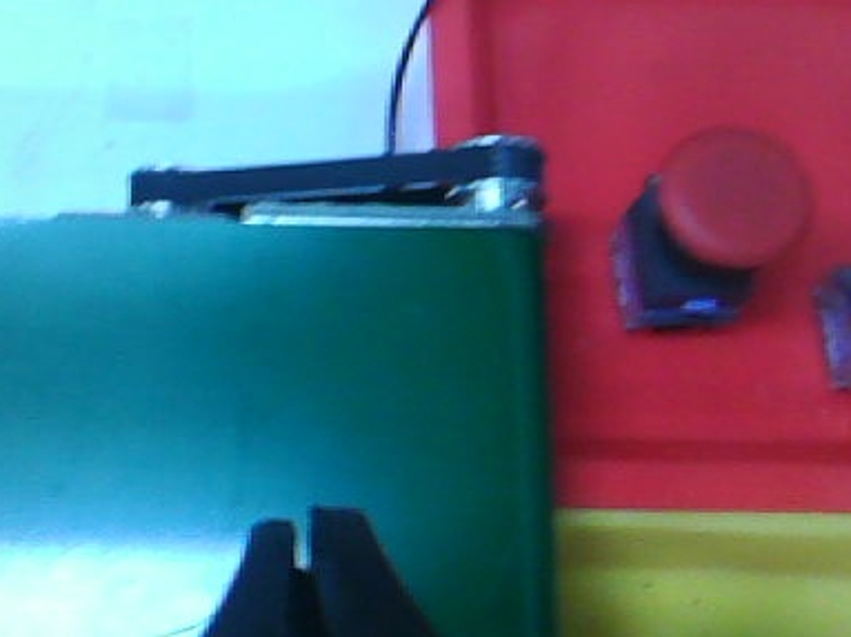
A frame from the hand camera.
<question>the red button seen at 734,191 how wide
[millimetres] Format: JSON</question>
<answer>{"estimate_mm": 36}</answer>
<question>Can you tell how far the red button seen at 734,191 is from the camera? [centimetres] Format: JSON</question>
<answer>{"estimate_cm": 27.7}</answer>
